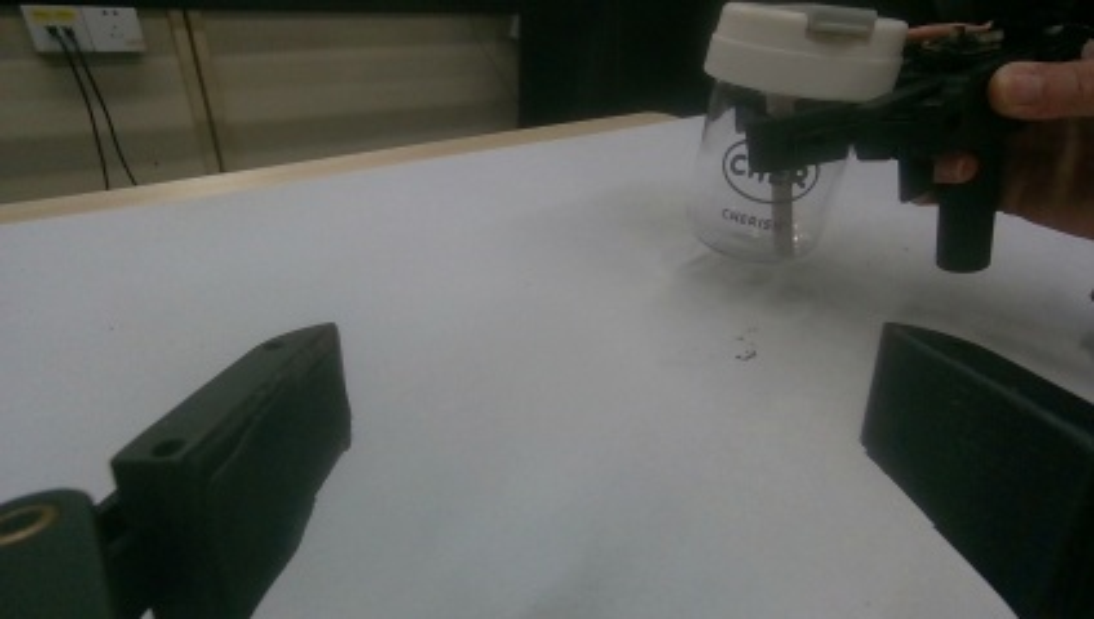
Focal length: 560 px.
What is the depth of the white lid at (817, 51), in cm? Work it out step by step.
Actual size: about 7.5 cm
Endpoints: (713, 39), (898, 61)
Size in pixels = sqrt((898 - 713)^2 + (61 - 39)^2) = 186 px
Depth = focal length * actual size / size in pixels = 560 * 7.5 / 186 = 22.6 cm
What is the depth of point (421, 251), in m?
0.318
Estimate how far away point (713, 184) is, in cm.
27.8
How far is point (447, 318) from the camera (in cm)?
26.4
